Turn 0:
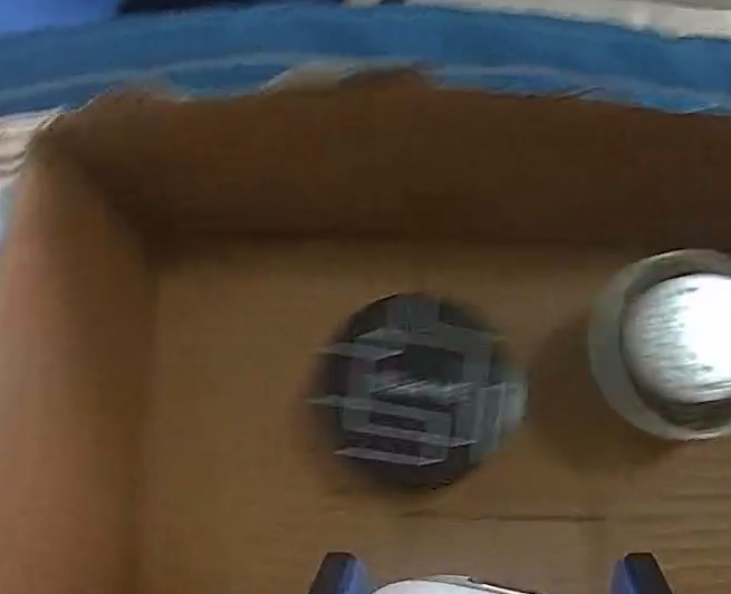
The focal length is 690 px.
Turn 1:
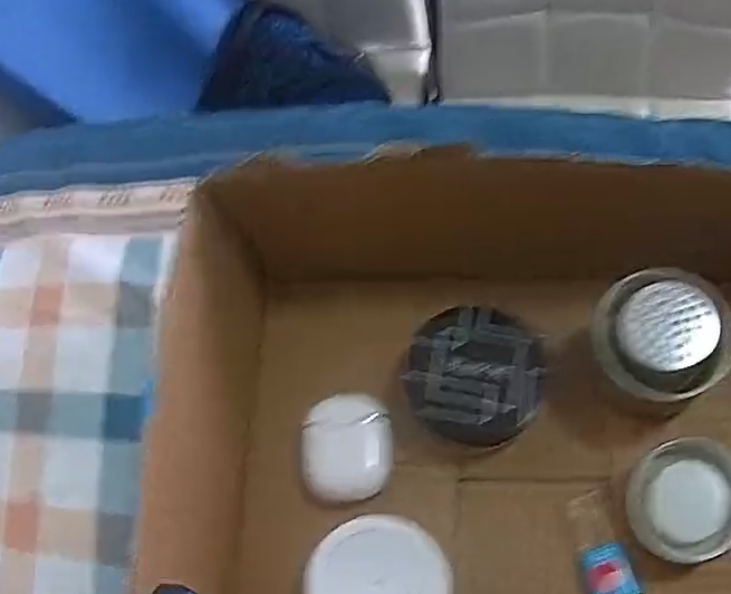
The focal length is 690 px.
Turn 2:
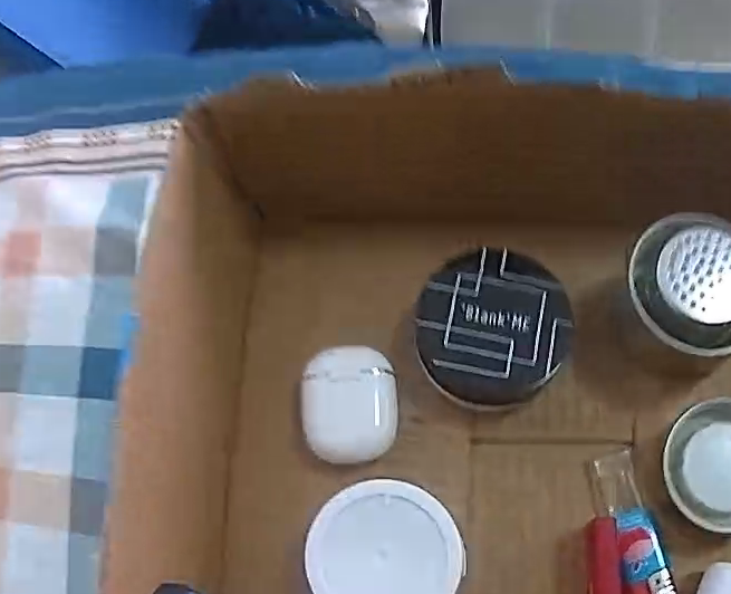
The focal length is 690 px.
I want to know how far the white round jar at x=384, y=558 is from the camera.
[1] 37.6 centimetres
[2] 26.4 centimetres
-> 2
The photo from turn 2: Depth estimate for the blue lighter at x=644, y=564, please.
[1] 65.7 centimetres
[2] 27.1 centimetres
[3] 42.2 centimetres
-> 2
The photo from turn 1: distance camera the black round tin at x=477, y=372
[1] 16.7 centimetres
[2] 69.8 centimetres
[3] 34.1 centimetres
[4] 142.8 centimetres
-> 3
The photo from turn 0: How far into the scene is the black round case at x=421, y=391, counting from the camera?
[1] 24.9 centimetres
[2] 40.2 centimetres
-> 1
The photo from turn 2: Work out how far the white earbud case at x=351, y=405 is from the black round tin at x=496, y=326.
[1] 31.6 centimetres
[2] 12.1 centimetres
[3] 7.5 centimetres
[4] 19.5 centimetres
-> 3
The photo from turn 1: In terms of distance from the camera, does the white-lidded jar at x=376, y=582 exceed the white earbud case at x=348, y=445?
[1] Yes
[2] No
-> 2
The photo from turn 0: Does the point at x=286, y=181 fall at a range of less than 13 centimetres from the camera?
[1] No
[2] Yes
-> 1
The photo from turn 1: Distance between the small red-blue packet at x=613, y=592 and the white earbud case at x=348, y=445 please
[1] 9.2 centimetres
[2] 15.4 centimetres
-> 2
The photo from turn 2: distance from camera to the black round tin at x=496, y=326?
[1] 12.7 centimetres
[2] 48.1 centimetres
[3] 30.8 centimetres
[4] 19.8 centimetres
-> 3
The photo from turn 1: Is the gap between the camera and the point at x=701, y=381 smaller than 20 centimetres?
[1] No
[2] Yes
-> 1
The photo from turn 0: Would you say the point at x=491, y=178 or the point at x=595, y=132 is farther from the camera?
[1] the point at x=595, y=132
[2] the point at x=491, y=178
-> 2
